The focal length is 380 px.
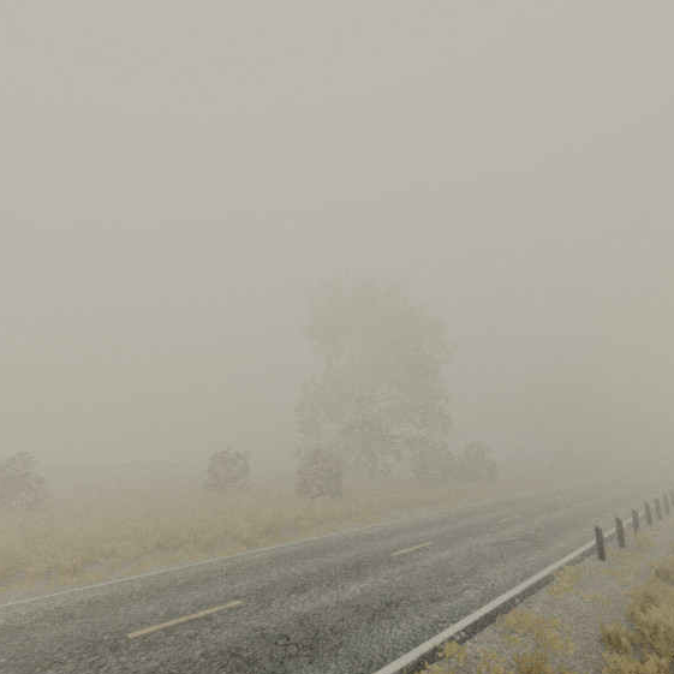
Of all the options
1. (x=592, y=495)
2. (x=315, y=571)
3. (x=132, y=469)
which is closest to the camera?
(x=315, y=571)

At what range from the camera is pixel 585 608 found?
8.40 meters

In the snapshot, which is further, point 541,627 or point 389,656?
point 541,627

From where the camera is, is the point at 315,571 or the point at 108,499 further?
the point at 108,499

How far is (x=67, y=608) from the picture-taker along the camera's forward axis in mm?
7814

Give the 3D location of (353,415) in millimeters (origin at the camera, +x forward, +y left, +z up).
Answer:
(32025, -1445, -6738)

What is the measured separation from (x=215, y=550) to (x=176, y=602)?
515 cm

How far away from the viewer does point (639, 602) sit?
7873 mm

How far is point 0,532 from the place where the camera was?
1398 cm

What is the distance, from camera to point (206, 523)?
52.5ft

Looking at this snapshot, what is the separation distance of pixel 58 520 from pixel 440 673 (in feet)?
58.2

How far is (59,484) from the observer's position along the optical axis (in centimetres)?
2869

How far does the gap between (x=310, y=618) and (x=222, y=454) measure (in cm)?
1986

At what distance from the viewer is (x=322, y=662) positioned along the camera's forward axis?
5921 millimetres

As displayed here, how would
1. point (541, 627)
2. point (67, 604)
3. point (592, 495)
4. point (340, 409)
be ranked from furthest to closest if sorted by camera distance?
1. point (340, 409)
2. point (592, 495)
3. point (67, 604)
4. point (541, 627)

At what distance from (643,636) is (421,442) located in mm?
25736

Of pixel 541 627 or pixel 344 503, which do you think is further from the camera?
pixel 344 503

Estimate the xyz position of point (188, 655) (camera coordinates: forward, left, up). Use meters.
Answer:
(6.01, 2.41, -5.19)

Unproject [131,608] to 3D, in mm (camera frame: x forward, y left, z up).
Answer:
(7733, 4240, -5649)

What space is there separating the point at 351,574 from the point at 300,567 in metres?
1.49

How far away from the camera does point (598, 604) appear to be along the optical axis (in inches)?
338

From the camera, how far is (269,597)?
8247 millimetres
